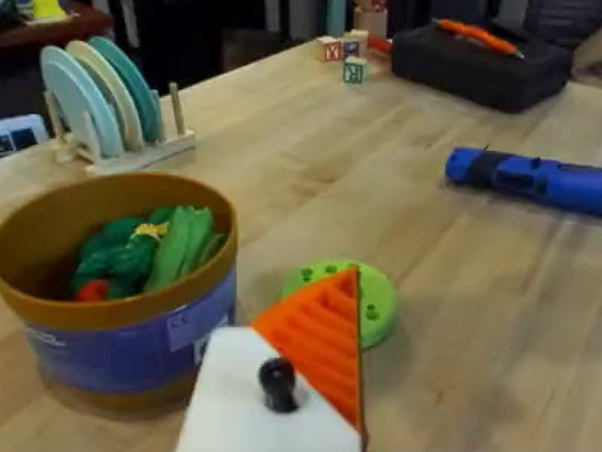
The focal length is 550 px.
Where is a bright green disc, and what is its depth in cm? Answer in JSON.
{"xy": [377, 294], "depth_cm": 41.5}
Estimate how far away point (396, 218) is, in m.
0.539
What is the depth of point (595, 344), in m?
0.415
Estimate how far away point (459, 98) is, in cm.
81.4
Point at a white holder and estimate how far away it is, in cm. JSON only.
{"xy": [73, 149], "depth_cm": 59.8}
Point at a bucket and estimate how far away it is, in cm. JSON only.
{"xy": [120, 347], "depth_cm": 29.3}
